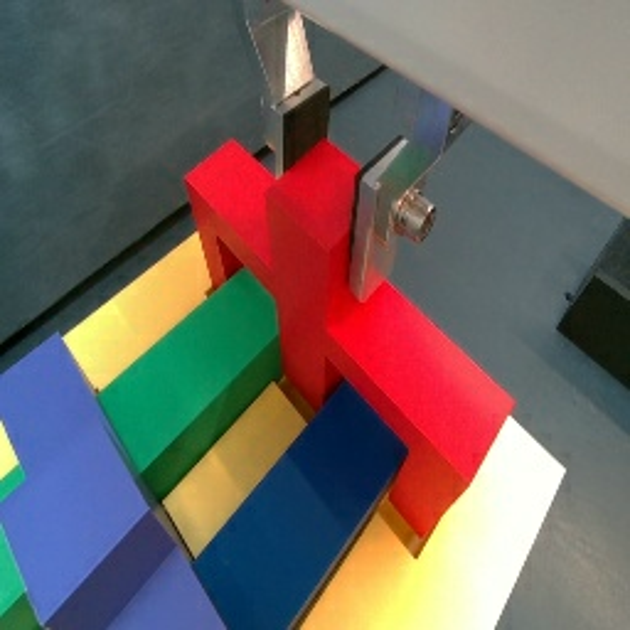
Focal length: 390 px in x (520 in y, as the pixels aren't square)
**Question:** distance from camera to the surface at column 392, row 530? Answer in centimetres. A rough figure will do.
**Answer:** roughly 19 centimetres

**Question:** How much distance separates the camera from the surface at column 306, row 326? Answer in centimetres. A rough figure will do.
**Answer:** roughly 16 centimetres

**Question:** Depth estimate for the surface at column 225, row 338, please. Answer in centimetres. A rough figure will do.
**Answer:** roughly 19 centimetres

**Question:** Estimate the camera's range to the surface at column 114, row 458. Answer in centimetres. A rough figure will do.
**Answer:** roughly 11 centimetres

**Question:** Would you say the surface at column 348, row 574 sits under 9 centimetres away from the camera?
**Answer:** no

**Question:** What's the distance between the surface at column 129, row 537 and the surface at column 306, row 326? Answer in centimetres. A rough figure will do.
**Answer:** roughly 8 centimetres

